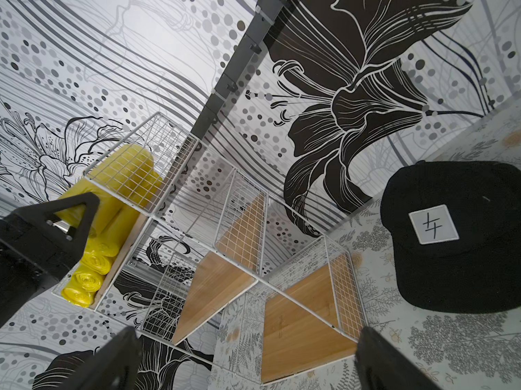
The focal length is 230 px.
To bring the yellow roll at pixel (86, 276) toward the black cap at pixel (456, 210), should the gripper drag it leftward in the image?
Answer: no
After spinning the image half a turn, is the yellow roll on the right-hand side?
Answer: yes
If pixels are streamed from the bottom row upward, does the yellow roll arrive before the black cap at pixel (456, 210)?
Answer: yes
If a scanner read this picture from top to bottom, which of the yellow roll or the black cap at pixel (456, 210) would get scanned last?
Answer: the yellow roll
